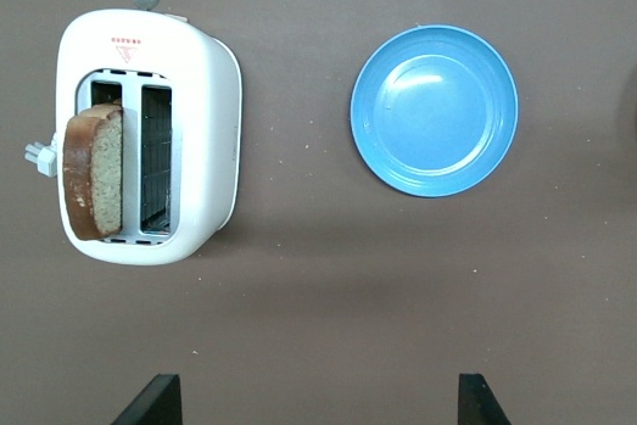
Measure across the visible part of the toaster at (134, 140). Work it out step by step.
Actual size ≈ 21.8 cm
Edges: (125, 263), (144, 11)
Size in the image = √((144 - 125)² + (263 - 11)²) = 253 px
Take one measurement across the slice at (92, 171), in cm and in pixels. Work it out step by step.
Actual size ≈ 10.4 cm
Edges: (91, 239), (93, 106)
Size in the image = √((93 - 91)² + (239 - 106)²) = 133 px
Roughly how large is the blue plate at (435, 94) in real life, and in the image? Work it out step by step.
Actual size ≈ 19.8 cm
Edges: (434, 26), (434, 196)
Size in the image = 196 - 26 = 170 px
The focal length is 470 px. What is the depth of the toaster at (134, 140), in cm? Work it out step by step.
Distance = focal length · actual size / size in the image = 470 · 21.8 / 253 = 40.5 cm
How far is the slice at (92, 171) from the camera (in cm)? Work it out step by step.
Distance = focal length · actual size / size in the image = 470 · 10.4 / 133 = 36.8 cm
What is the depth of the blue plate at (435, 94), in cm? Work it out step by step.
Distance = focal length · actual size / size in the image = 470 · 19.8 / 170 = 54.7 cm
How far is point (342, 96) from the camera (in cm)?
56.7
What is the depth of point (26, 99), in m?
0.542
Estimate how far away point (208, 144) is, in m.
0.418
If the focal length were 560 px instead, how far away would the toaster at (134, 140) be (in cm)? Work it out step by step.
Distance = focal length · actual size / size in the image = 560 · 21.8 / 253 = 48.3 cm
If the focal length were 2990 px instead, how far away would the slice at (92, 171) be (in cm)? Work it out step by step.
Distance = focal length · actual size / size in the image = 2990 · 10.4 / 133 = 233.8 cm
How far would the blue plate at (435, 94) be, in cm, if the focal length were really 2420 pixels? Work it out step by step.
Distance = focal length · actual size / size in the image = 2420 · 19.8 / 170 = 281.9 cm
